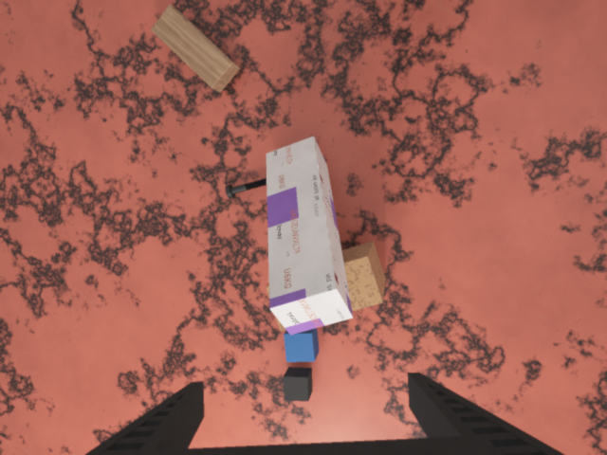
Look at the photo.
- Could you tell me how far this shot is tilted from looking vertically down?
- 12 degrees
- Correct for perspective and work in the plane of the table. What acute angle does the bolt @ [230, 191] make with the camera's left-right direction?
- 15 degrees
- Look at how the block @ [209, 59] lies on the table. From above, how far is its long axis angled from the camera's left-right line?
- 43 degrees
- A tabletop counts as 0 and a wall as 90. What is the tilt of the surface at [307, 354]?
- 0 degrees
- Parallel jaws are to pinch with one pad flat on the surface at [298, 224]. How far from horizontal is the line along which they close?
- 42 degrees
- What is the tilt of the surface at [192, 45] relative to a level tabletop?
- 0 degrees
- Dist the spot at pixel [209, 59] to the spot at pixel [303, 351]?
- 32.6 cm
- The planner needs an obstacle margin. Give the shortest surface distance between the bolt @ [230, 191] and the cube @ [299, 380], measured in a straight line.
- 20.4 cm
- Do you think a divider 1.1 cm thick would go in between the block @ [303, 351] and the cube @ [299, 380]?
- yes
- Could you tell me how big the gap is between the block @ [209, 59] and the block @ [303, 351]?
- 27.3 cm
